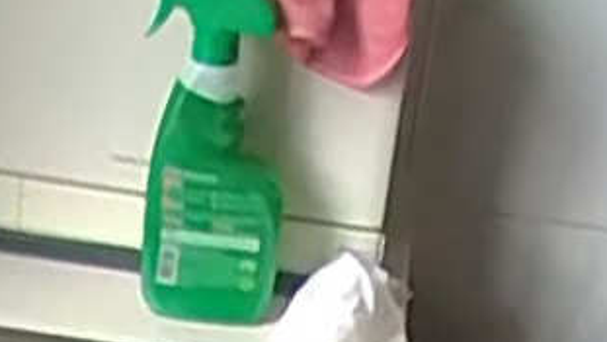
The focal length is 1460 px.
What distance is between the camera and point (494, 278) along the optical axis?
1233 mm

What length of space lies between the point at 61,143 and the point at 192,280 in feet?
0.456

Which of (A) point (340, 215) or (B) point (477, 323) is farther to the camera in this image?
(B) point (477, 323)

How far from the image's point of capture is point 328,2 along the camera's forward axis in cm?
96.2

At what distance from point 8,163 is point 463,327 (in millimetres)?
427

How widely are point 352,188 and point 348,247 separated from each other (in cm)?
4.5

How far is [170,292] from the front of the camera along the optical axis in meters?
1.044

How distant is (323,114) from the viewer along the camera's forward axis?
103.6cm

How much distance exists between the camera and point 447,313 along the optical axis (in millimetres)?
1258

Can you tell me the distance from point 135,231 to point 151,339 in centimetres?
9.2

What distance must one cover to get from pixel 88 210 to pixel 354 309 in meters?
0.210

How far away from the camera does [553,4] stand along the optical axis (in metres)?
1.204

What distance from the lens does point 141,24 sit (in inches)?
38.87

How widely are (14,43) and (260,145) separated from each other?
191 mm

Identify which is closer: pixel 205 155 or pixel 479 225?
pixel 205 155

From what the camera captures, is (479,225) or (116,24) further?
(479,225)

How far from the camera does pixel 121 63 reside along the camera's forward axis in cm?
101.0

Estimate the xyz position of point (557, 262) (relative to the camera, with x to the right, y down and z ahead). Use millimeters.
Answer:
(217, 78, 1241)

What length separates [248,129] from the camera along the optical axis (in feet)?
3.355

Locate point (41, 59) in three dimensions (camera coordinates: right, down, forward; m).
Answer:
(-0.186, -0.079, 1.041)

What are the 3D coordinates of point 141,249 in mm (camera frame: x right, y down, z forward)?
(-118, 57, 1059)
